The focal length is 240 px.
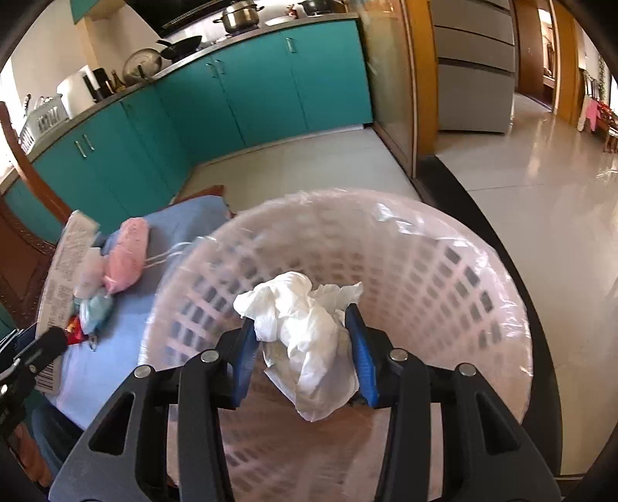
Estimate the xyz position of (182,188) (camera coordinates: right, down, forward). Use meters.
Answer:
(-0.802, -0.405, 1.360)

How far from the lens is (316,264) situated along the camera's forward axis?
0.838ft

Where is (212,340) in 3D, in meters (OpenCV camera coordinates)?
(-0.087, 0.083, 0.198)

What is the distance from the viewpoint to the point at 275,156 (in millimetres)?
1342

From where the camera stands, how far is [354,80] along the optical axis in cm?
111.4

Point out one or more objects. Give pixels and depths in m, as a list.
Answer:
- crumpled tissue (305, 332): 0.094 m
- lined basket (444, 270): 0.182 m

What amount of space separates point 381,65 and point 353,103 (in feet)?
1.28

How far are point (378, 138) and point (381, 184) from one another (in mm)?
474

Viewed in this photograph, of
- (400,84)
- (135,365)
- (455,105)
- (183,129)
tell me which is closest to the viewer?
(135,365)

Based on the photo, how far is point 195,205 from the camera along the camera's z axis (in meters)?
0.33

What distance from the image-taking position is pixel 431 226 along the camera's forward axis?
177mm

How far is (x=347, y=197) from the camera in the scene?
0.692 feet

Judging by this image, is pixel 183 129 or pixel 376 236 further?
pixel 183 129

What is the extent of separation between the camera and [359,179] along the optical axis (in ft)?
3.41

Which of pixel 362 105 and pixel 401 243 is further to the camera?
pixel 362 105

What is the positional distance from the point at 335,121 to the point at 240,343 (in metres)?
1.52

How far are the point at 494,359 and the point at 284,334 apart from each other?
0.15 m

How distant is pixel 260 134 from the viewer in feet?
4.53
